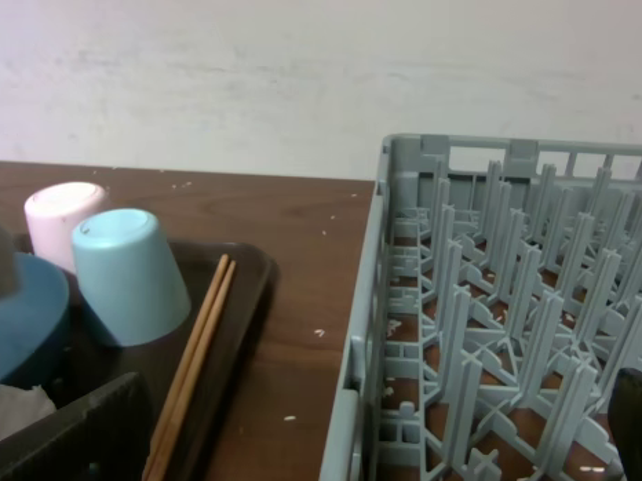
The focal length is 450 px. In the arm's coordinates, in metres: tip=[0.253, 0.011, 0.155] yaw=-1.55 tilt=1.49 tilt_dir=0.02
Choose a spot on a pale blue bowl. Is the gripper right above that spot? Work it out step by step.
Pale blue bowl: at (6, 335)
Going straight down, the gripper lands: below the image
Error right in the image ≈ -0.276 m
Error up in the image ≈ 0.184 m
Image right, in the arm's axes = (cos(yaw), sin(yaw)) = (cos(-1.55), sin(-1.55)) = (0.021, -1.000)
Image up, in the arm's axes = (-sin(yaw), cos(yaw)) = (1.000, 0.021)
Move = error right * image right + error up * image up = -0.276 * (0.021, -1.000) + 0.184 * (1.000, 0.021) = (0.178, 0.280) m
Goal = tip + move = (0.253, 0.011) + (0.178, 0.280) = (0.431, 0.291) m
Distance to move = sqrt(0.178^2 + 0.280^2) = 0.332 m
Lined up (within 0.02 m)? 0.332 >= 0.02, so no
